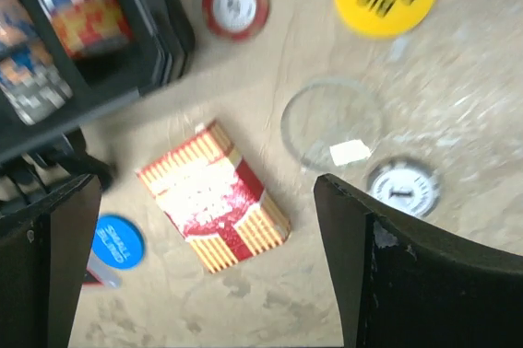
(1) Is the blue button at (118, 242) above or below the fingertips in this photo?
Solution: Below.
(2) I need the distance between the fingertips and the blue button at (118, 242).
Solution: 7.9 inches.
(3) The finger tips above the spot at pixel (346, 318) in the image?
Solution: Yes.
